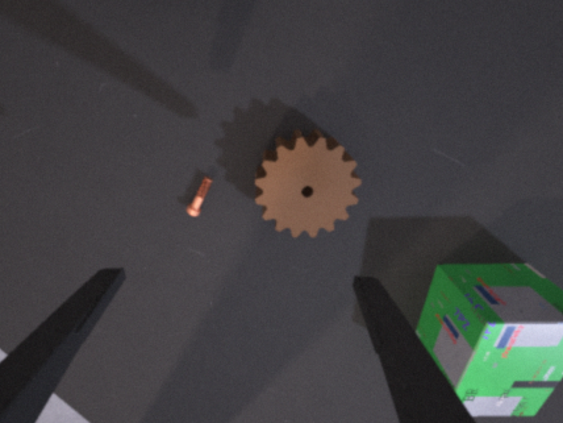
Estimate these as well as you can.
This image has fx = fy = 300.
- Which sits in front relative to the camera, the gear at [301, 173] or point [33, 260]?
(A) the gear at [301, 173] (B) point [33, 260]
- A
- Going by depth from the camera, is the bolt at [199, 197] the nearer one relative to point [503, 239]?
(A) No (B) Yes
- B
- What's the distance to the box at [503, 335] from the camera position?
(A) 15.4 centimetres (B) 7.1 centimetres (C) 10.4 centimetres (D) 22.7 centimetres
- A
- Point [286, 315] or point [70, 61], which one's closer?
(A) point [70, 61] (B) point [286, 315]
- A
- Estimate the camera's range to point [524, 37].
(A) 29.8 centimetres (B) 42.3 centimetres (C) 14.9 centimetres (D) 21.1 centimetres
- C
